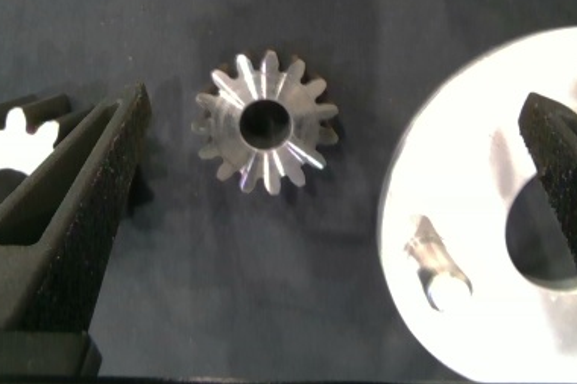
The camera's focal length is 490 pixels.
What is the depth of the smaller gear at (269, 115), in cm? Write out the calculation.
Real size ≈ 3.7 cm
Edges: (240, 174), (296, 61)
Size in pixels = sqrt((296 - 240)^2 + (174 - 61)^2) = 126 px
Depth = focal length * real size / size in pixels = 490 * 3.7 / 126 = 14.4 cm
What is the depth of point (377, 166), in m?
0.171
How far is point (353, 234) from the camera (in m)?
0.176
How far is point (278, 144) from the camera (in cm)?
14.5
